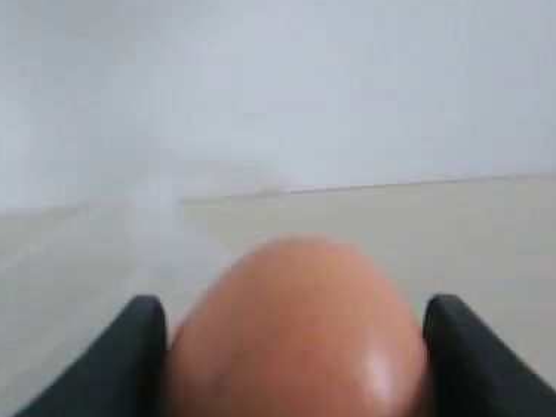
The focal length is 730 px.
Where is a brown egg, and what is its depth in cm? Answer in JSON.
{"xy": [297, 414], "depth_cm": 8.2}
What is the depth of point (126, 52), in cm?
48.8
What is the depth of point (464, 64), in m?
0.475
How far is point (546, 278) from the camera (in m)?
0.418
